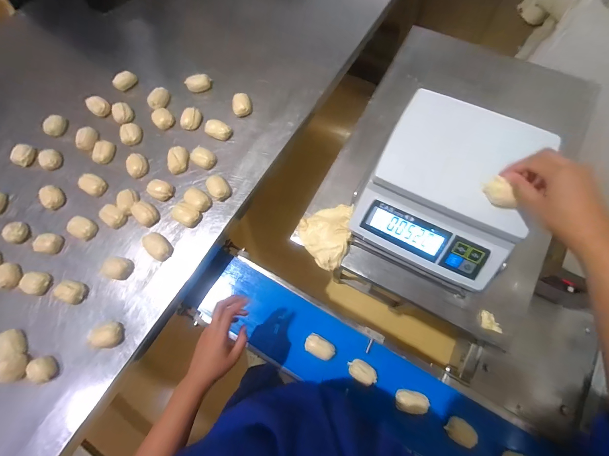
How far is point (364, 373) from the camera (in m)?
0.638
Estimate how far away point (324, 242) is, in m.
0.546
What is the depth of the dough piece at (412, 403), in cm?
62.0
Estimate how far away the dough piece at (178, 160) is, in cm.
72.6
